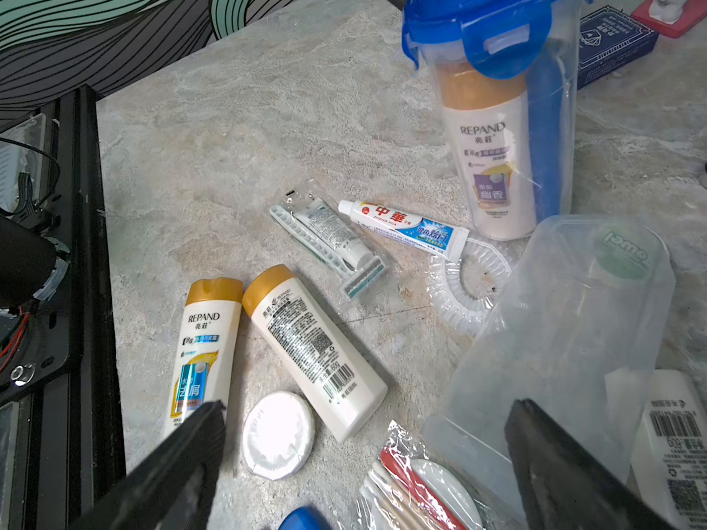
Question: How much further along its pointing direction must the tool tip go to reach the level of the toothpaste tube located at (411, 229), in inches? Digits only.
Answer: 6.7

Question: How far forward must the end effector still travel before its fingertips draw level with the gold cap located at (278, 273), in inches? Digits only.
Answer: 6.1

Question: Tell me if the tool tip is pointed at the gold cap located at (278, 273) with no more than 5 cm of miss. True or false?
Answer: false

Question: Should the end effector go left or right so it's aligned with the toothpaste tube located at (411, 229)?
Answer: right

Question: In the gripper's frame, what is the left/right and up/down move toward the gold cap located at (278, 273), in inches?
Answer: left 2.5 / down 2.3

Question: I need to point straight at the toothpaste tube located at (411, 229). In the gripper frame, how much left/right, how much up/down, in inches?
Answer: right 1.5 / down 1.2

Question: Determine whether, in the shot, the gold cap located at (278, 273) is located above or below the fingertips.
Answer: above

